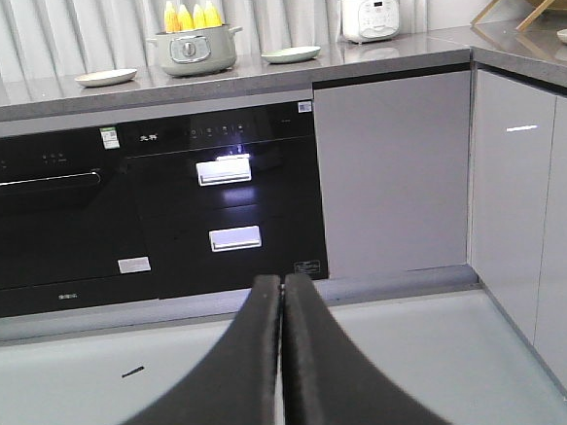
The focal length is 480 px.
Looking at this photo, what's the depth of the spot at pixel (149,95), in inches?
54.4
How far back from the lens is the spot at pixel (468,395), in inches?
50.3
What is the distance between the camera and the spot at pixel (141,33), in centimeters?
193.7
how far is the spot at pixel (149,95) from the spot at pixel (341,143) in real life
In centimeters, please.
59.0
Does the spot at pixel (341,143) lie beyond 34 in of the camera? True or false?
True.
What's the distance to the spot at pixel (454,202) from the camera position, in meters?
1.565
